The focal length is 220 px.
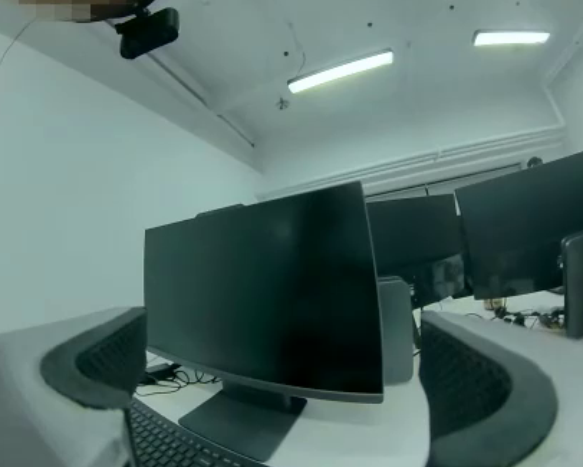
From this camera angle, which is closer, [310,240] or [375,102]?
[310,240]

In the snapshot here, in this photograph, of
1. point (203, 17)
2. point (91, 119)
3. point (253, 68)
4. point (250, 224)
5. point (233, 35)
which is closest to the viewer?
point (250, 224)

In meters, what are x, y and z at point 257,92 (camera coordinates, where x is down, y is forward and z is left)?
(-1.925, 2.580, 0.445)

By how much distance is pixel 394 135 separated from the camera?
291.6 centimetres

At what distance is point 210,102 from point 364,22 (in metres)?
2.309

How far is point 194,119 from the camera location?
2433mm

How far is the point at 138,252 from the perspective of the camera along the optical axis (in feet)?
4.537

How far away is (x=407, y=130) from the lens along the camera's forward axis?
2.842 m

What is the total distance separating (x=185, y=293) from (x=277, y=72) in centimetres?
301.1

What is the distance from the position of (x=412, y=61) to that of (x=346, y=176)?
75.57 inches

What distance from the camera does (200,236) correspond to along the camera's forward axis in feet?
1.367

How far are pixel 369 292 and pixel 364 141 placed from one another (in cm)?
332.9

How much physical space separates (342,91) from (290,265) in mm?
3356

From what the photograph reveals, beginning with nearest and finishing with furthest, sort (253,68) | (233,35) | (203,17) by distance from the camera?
(203,17) → (233,35) → (253,68)

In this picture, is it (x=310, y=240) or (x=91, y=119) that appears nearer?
(x=310, y=240)

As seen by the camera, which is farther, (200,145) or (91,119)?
(200,145)

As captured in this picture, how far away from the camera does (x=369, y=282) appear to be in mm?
289

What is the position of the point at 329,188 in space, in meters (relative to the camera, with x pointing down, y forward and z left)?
(-0.066, 0.322, -0.058)

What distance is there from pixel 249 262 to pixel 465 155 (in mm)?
3603

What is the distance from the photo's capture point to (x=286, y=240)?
0.341m

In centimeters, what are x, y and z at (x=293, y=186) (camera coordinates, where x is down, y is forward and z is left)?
(-76.0, 343.0, -3.9)

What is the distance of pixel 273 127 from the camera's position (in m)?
3.533

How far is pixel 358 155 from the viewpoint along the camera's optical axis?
10.238 feet
